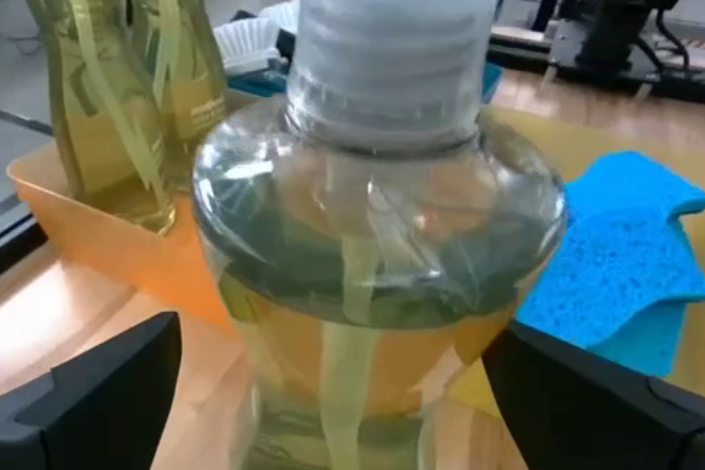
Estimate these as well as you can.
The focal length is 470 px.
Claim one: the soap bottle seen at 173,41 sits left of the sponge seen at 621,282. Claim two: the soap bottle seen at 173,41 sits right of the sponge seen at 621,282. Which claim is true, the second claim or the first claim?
the first claim
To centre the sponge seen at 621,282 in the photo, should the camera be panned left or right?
right
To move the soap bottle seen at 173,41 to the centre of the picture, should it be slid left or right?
right
